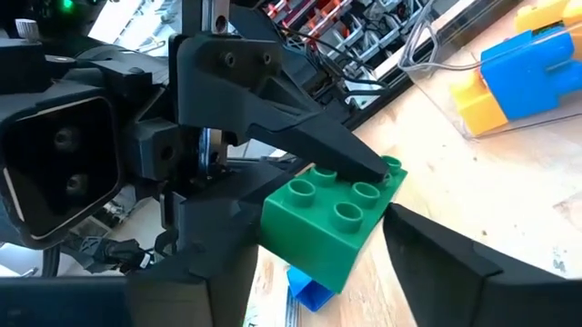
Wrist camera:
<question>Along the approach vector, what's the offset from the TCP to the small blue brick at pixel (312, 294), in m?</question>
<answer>Something like 0.131 metres.</answer>
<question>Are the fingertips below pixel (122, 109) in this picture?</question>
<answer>Yes.</answer>
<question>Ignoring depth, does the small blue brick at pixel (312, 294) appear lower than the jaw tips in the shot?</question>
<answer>Yes.</answer>
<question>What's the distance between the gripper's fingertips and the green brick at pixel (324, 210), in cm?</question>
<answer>approx 1.9 centimetres</answer>
